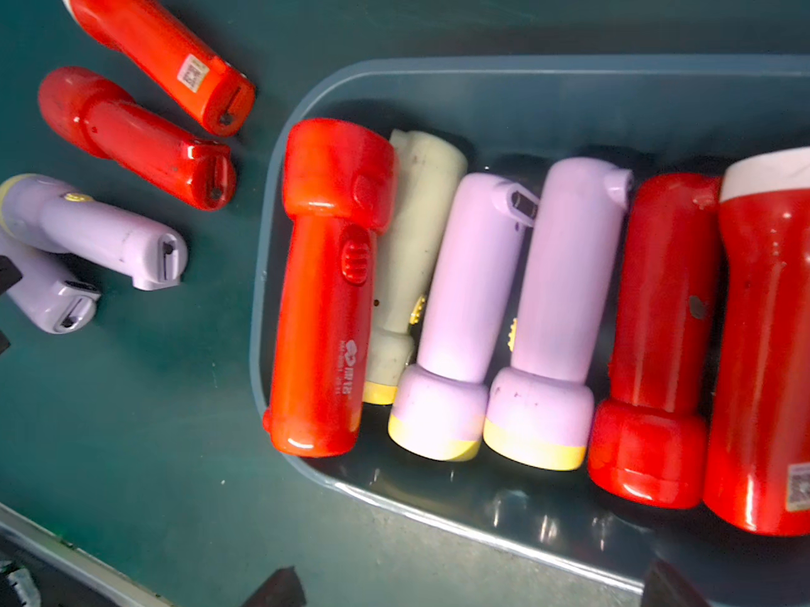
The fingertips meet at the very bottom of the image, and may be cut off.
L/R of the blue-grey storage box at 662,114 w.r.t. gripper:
Right
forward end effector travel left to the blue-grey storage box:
117 mm
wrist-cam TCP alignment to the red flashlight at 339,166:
Left: 47 mm and up: 77 mm
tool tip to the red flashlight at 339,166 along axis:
113 mm
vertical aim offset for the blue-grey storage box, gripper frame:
Up: 94 mm
